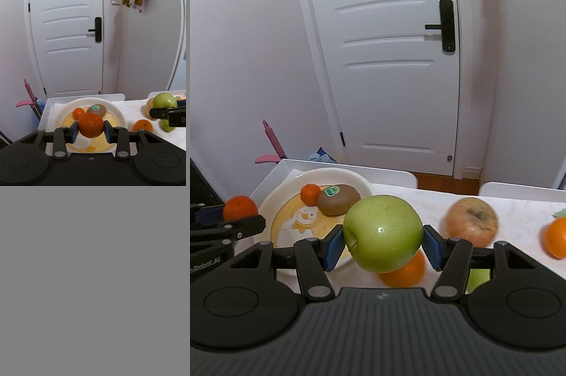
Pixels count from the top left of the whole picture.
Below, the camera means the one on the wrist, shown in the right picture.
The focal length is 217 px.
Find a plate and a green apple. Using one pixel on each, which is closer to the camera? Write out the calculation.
Plate: at (268, 202), depth: about 33.2 cm
Green apple: at (383, 232), depth: about 11.3 cm
Comparison: 11.3 < 33.2
Closer to the camera: green apple
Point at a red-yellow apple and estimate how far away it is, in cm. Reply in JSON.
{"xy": [471, 221], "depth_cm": 22.9}
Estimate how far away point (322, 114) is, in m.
1.315
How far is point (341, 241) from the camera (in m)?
0.121
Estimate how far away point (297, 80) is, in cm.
103.4
